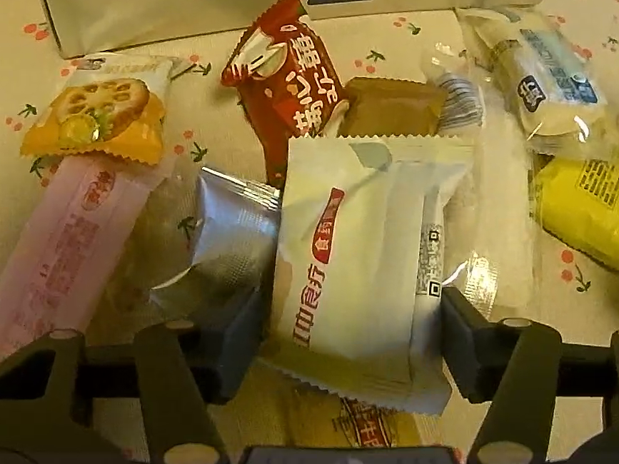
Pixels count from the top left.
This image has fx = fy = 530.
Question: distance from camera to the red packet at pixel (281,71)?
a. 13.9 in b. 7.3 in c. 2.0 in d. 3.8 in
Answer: b

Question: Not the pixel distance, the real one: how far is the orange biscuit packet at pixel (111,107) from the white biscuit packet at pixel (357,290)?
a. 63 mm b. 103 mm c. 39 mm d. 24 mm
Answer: b

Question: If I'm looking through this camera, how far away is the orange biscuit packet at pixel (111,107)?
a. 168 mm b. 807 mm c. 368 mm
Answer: a

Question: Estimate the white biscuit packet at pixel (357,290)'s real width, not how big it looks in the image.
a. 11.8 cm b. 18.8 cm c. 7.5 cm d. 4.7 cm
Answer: d

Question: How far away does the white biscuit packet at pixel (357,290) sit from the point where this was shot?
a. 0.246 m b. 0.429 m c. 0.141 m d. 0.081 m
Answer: c

